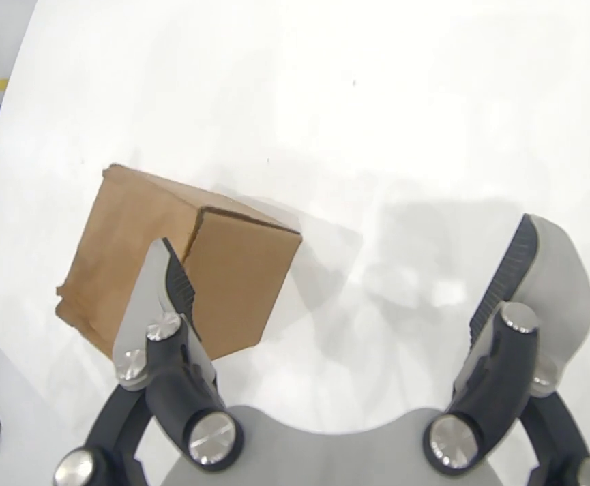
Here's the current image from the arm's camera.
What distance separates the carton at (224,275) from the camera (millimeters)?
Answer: Maybe 162 mm.
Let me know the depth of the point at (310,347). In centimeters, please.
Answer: 20.0 cm or so.
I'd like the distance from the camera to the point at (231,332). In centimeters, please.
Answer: It's 18.6 cm away.
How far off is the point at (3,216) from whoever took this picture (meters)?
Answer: Looks like 0.448 m.
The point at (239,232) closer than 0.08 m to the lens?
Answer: no
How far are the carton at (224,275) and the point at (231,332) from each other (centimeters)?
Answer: Roughly 4.2 cm.
